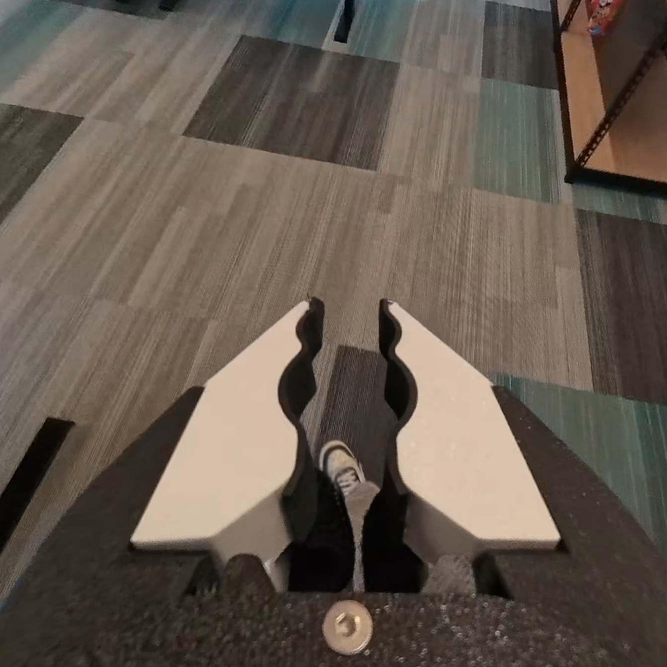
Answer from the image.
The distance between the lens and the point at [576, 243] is 1.708 metres.
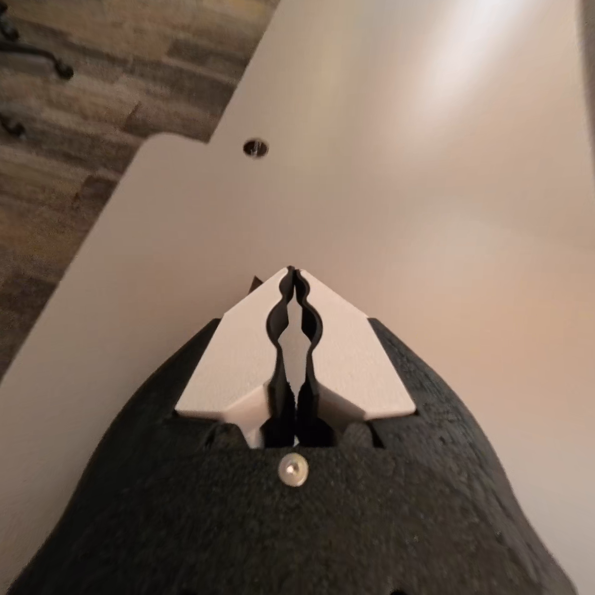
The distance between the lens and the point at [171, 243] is 0.230 metres.
